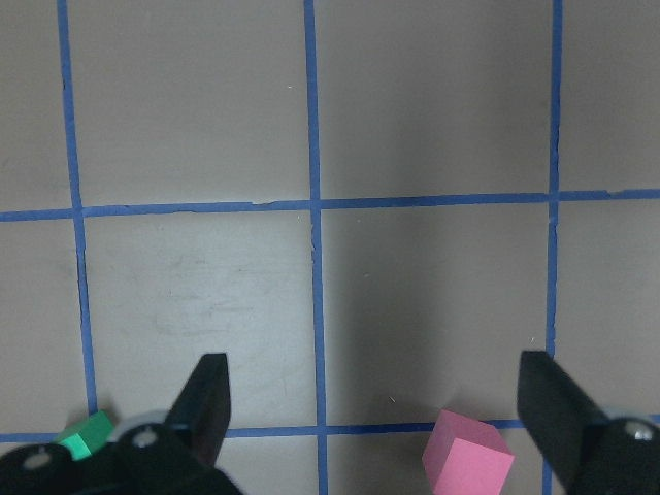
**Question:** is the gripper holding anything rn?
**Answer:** no, nothing between the jaws

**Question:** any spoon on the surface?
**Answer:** no, no spoon

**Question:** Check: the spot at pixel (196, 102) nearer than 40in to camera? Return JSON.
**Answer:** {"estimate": true}

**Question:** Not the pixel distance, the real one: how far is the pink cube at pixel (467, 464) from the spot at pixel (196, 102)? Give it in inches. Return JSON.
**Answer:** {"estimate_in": 16.8}

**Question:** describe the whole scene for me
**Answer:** A grey surface is marked with a grid of blue lines that look like tape. A pink block sits near the bottom right and a green block near the bottom left, partly hidden by the gripper. Two black gripper fingers come in from the bottom corners.

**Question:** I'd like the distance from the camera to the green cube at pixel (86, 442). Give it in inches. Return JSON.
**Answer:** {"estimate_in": 17.8}

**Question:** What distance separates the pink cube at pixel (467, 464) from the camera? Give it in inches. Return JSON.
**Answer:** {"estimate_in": 17.5}

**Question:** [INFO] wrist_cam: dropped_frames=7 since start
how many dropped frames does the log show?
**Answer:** 7 frames

